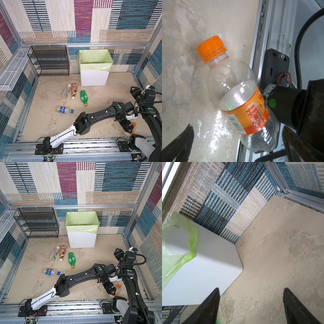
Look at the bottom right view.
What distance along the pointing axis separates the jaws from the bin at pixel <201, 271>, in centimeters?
Approx. 18.9 centimeters.
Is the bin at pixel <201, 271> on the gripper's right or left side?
Left.
